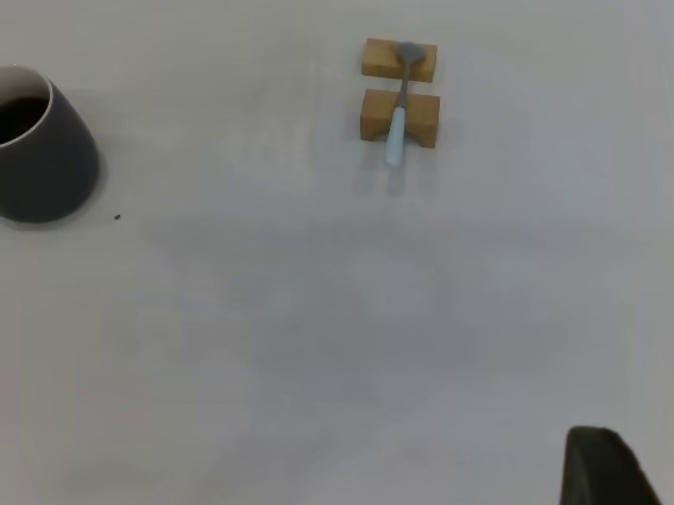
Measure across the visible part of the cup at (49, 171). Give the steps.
Actual span ≈ 10.4 cm
Edges: (49, 81), (49, 220)
Apparent span = 220 - 81 = 139 px
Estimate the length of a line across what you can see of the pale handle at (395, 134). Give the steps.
Actual span ≈ 5.0 cm
Edges: (392, 168), (398, 107)
Apparent span = sqrt((398 - 392)^2 + (168 - 107)^2) = 61 px
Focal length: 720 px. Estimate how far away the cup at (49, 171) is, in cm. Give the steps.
Depth = focal length * actual span / apparent span = 720 * 10.4 / 139 = 53.9 cm
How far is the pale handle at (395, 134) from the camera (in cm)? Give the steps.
Depth = focal length * actual span / apparent span = 720 * 5.0 / 61 = 59.0 cm
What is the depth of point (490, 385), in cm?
49.0
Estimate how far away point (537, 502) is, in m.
0.45
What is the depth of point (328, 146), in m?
0.59
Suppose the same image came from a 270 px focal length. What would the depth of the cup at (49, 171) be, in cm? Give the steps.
Depth = focal length * actual span / apparent span = 270 * 10.4 / 139 = 20.2 cm
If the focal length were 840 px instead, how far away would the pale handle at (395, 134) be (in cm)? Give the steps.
Depth = focal length * actual span / apparent span = 840 * 5.0 / 61 = 68.9 cm
